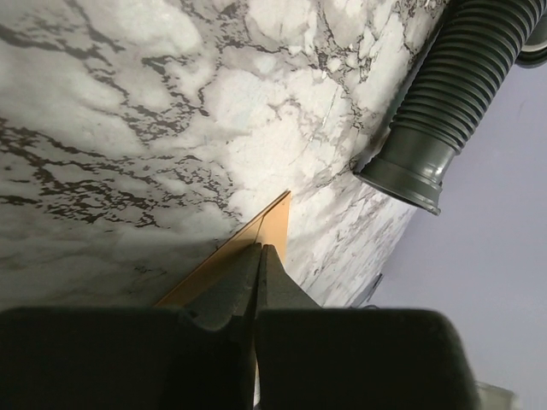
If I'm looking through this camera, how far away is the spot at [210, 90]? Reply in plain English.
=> 8.3cm, roughly.
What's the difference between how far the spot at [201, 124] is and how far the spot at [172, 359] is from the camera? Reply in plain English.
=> The spot at [201, 124] is farther by 5.4cm.
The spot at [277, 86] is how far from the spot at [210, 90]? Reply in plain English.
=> They're about 2.8cm apart.
